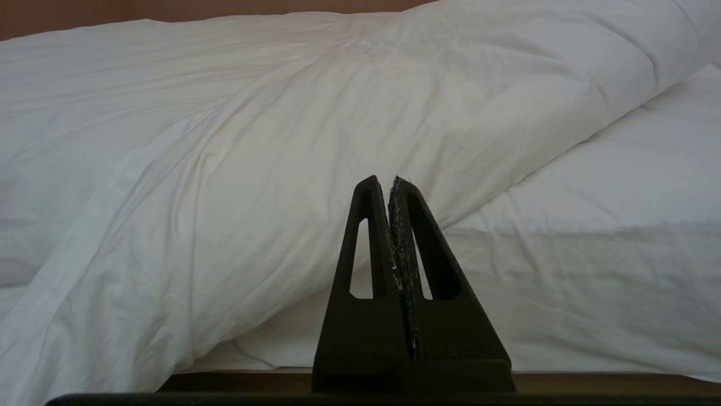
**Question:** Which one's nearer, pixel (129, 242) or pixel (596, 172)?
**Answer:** pixel (129, 242)

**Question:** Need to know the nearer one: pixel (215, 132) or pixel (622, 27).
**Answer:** pixel (215, 132)

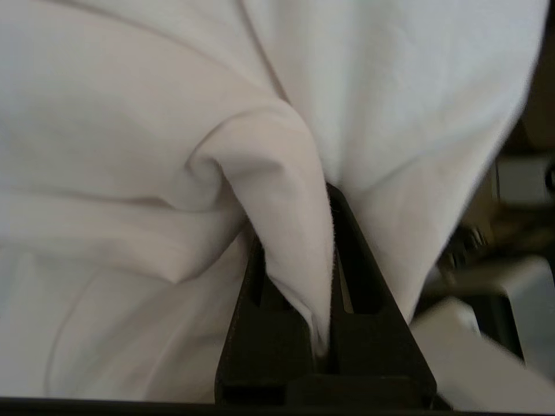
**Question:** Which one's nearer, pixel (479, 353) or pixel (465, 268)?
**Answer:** pixel (479, 353)

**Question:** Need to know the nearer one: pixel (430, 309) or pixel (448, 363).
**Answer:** pixel (448, 363)

